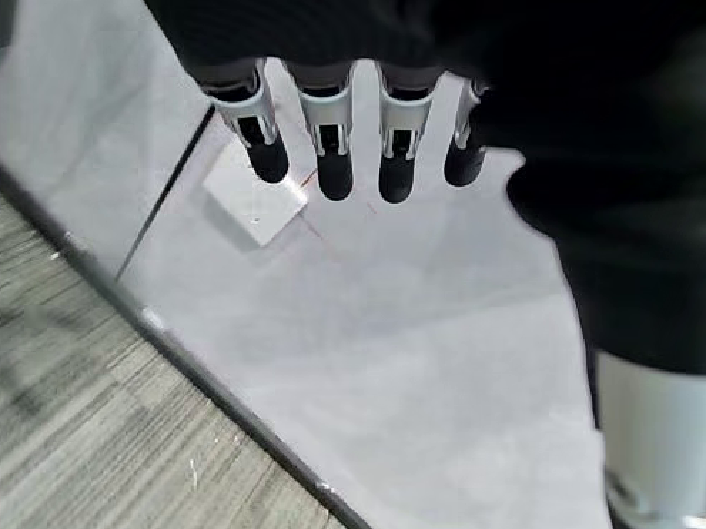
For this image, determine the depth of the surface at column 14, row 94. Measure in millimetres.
Depth: 557 millimetres.
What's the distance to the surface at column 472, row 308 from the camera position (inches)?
I'd estimate 15.6 inches.
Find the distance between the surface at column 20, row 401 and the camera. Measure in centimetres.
Close to 56.3 centimetres.
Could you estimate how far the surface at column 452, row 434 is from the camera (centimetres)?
Depth: 48.9 centimetres.
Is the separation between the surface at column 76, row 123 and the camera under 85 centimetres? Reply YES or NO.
YES.
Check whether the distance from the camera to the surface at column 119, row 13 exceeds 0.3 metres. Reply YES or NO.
YES.
